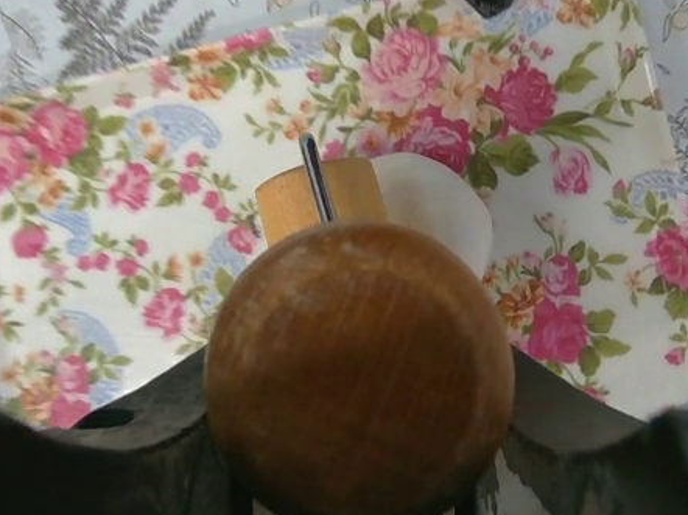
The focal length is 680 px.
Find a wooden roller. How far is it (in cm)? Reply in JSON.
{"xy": [360, 361], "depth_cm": 7.2}
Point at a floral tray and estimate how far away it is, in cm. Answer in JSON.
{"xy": [89, 179], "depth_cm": 28.1}
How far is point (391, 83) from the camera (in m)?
0.269
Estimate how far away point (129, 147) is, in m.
0.279
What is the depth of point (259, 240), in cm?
27.3
